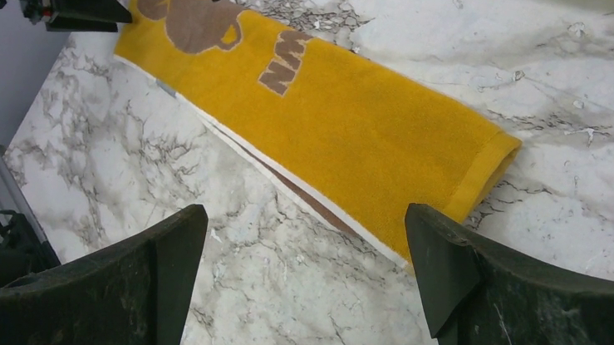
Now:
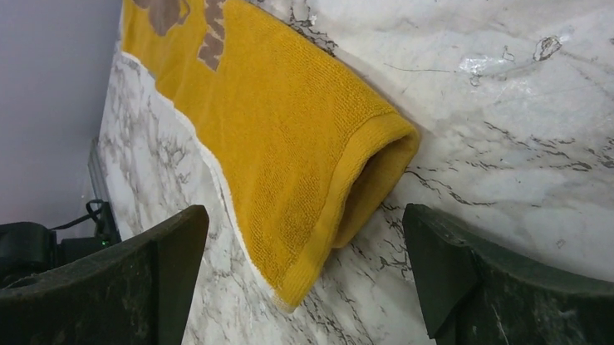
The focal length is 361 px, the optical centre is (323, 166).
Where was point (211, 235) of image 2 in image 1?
[229, 214]
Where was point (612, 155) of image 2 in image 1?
[552, 121]
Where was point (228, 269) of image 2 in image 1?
[254, 238]
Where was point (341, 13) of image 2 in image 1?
[382, 48]
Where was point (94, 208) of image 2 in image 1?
[3, 220]
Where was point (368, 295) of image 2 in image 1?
hidden
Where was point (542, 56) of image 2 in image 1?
[516, 79]
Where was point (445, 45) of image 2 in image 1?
[461, 71]
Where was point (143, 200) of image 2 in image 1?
[107, 201]
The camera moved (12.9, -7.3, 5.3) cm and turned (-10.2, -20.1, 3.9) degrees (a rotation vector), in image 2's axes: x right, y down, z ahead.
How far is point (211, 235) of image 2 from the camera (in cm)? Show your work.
In image 1: (229, 214)
Lens distortion: small
Without the rotation = (229, 214) rotated by (10.2, 20.1, -3.9) degrees = (359, 150)
Shift in x = 359 - 211 = 148 px
Pixels from centre = 359 - 323 = 36 px
Depth = (focal length * move right - pixels from centre * move ahead) / shift = (361 * 12.9 - 36 * 5.3) / 148 = (4656.9 - 190.8) / 148 = 4466.1 / 148 = 30.2 cm
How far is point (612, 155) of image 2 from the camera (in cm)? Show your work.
In image 1: (552, 121)
Lens distortion: small
Without the rotation = (552, 121) rotated by (10.2, 20.1, -3.9) degrees = (808, -8)
Shift in x = 808 - 612 = 196 px
Pixels from centre = 808 - 323 = 485 px
Depth = (focal length * move right - pixels from centre * move ahead) / shift = (361 * 12.9 - 485 * 5.3) / 196 = (4656.9 - 2570.5) / 196 = 2086.4 / 196 = 10.6 cm
